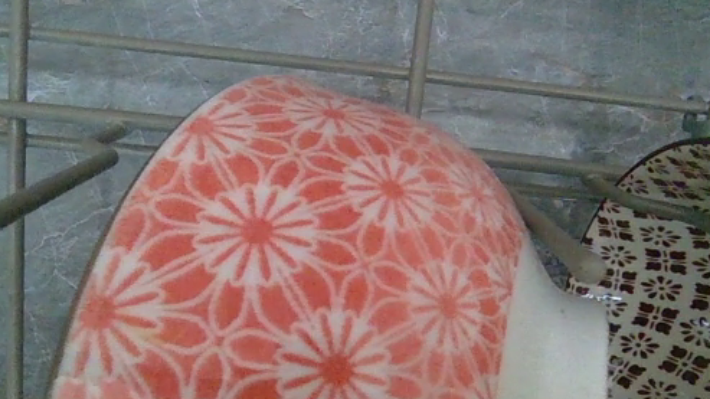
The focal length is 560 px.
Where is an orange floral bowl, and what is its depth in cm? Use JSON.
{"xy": [307, 347], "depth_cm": 6.1}
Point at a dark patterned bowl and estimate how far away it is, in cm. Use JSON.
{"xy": [702, 332], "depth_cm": 15.9}
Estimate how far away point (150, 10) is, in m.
0.184
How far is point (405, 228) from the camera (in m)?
0.068
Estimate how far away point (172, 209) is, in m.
0.065
